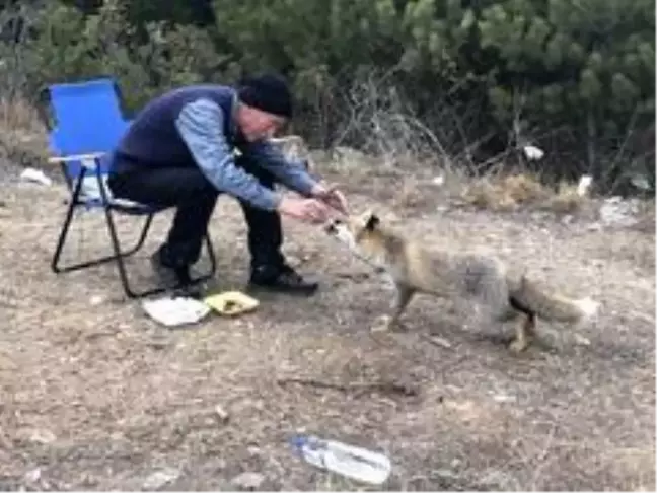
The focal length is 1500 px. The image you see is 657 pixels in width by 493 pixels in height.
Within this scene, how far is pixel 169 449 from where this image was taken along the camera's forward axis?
4.52m

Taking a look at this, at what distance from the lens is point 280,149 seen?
582cm

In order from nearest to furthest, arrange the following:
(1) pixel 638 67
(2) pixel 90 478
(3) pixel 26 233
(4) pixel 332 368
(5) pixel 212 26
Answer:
1. (2) pixel 90 478
2. (4) pixel 332 368
3. (3) pixel 26 233
4. (1) pixel 638 67
5. (5) pixel 212 26

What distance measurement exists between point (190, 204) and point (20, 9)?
7504mm

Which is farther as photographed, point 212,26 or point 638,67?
point 212,26

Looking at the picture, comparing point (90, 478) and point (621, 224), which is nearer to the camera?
point (90, 478)

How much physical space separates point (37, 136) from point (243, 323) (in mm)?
4175

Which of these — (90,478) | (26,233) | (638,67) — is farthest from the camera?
(638,67)

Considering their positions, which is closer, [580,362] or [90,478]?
[90,478]

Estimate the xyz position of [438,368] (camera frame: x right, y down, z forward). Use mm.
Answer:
(383, 425, 5215)

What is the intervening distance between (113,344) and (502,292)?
1.38 meters

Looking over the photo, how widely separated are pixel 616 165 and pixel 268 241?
5.26 meters

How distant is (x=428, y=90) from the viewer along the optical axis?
11125mm

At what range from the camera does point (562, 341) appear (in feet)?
18.3

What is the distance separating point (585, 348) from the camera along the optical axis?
5.54 metres

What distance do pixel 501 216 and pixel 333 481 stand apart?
3.46 m

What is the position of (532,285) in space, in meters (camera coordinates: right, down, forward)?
(0.73, 0.14, 5.33)

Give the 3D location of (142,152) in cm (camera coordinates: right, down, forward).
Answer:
(-70, -35, 564)

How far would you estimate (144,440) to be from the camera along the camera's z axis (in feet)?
15.0

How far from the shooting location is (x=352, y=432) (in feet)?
15.4

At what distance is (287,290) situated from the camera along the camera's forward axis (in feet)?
19.4

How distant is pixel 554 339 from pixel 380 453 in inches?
49.5

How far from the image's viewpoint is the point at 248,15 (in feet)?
37.7
